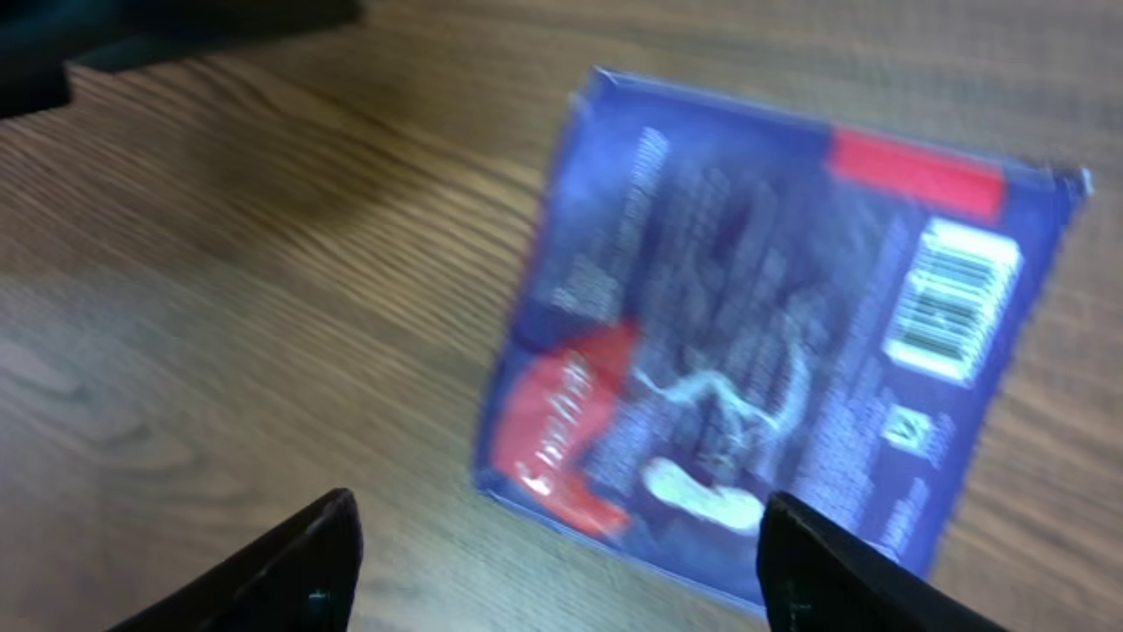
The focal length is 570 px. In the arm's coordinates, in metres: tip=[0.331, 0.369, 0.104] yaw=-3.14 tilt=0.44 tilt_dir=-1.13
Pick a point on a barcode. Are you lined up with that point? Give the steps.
Barcode: at (960, 278)
Going straight down, the gripper lands at: (597, 442)
Gap right in the image ≈ 0.081 m
Gap up in the image ≈ 0.043 m
Image right, in the arm's axes = (cos(yaw), sin(yaw)) = (cos(-3.14), sin(-3.14)) = (-1.000, -0.002)
Image up, in the arm's axes = (-sin(yaw), cos(yaw)) = (0.002, -1.000)
Move = gap right × image right + gap up × image up = 0.081 × (-1.000, -0.002) + 0.043 × (0.002, -1.000) = (-0.081, -0.043) m
New position = tip + move = (0.331, 0.369) + (-0.081, -0.043) = (0.250, 0.326) m
Length of the move = √((-0.081)² + (-0.043)²) = 0.092 m
Lined up (within 0.02 m)? 0.092 ≥ 0.02, so no
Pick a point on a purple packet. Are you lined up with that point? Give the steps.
Purple packet: at (790, 264)
Going straight down, the gripper lands at: (597, 442)
Gap right in the image ≈ 0.045 m
Gap up in the image ≈ 0.046 m
Image right, in the arm's axes = (cos(yaw), sin(yaw)) = (cos(-3.14), sin(-3.14)) = (-1.000, -0.002)
Image up, in the arm's axes = (-sin(yaw), cos(yaw)) = (0.002, -1.000)
Move = gap right × image right + gap up × image up = 0.045 × (-1.000, -0.002) + 0.046 × (0.002, -1.000) = (-0.045, -0.046) m
New position = tip + move = (0.331, 0.369) + (-0.045, -0.046) = (0.286, 0.323) m
Length of the move = √((-0.045)² + (-0.046)²) = 0.064 m
Lined up (within 0.02 m)? 0.064 ≥ 0.02, so no
